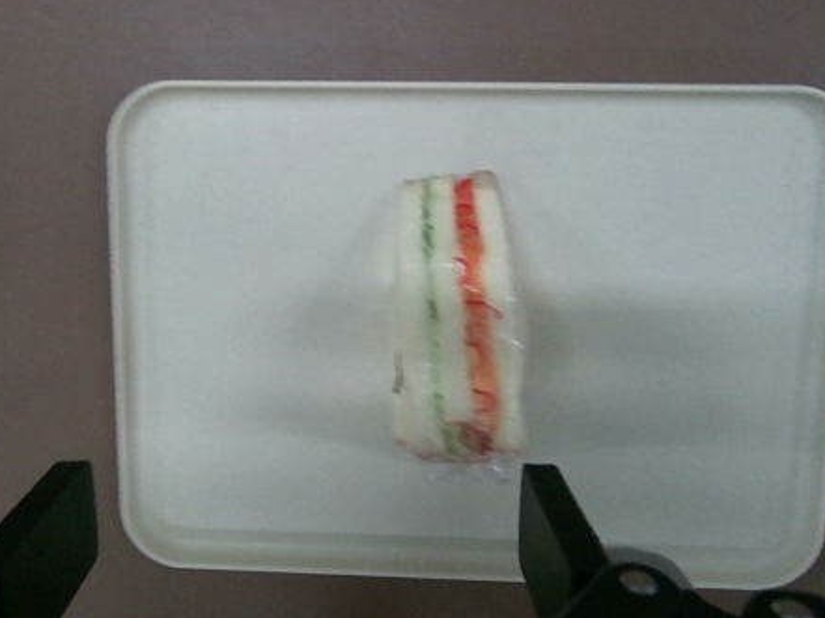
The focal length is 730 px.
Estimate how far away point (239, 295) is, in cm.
38.9
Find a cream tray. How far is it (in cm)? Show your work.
Position in the image: (661, 269)
Opposite edges: (480, 579), (485, 84)
Apparent size = √((485 − 480)² + (579 − 84)²) = 495 px
Real size ≈ 26.8 cm
Distance from the camera = focal length × real size ÷ apparent size = 730 × 26.8 ÷ 495 = 39.5 cm
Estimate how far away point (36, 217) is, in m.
0.391
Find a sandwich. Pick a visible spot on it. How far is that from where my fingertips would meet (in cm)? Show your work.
Where the fingertips would meet: at (313, 473), depth ≈ 16.3 cm
Sandwich: at (460, 316), depth ≈ 31.7 cm
Forward = object depth − fingertip depth = 31.7 − 16.3 = 15.4 cm
Right of the fingertips ≈ 5.3 cm
Down from the fingertips ≈ -2.0 cm
Straight-line distance = √(forward² + right² + down²) = √(15.4² + 5.3² + (-2.0)²) = 16.4 cm
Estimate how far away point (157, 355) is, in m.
0.395
